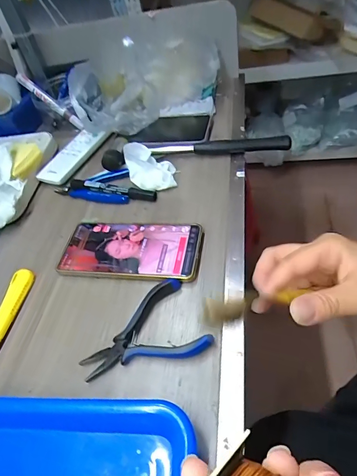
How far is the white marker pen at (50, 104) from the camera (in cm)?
58.7
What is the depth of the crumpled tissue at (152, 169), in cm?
45.8
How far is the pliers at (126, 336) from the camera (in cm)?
30.9
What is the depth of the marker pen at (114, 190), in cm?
45.9
